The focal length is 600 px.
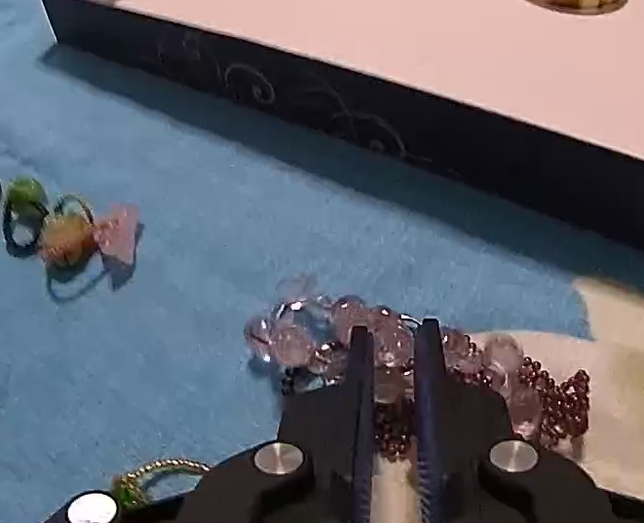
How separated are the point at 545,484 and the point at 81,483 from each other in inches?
4.46

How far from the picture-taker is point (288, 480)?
0.077 m

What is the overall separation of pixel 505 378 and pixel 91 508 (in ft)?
0.307

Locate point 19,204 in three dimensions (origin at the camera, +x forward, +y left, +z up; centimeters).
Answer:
(18.7, 10.5, 1.7)

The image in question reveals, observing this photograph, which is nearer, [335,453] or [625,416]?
[335,453]

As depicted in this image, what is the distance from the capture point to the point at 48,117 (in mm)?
228

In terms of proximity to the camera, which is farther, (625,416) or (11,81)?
(11,81)

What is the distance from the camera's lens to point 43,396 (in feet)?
0.497

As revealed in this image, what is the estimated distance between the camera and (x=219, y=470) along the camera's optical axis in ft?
0.258

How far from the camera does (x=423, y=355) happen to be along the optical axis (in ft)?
0.352

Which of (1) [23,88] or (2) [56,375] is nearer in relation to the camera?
(2) [56,375]

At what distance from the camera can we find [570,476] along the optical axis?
7.3 cm

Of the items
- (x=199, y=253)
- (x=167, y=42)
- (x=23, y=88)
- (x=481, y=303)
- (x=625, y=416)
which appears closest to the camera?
(x=625, y=416)

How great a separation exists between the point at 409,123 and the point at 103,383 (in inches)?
4.46

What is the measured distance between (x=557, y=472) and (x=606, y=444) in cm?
6.1

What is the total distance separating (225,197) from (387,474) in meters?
0.100

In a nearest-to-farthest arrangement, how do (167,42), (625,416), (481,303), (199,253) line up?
1. (625,416)
2. (481,303)
3. (199,253)
4. (167,42)

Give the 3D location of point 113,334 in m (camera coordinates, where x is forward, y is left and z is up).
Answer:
(0.161, 0.059, -0.021)

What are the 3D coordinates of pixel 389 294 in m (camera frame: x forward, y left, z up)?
(0.158, -0.018, -0.009)

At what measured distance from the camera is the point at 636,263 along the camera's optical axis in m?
0.151

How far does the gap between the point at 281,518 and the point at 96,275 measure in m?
0.123

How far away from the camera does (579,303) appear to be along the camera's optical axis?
147 millimetres

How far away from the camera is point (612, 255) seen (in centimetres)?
15.3
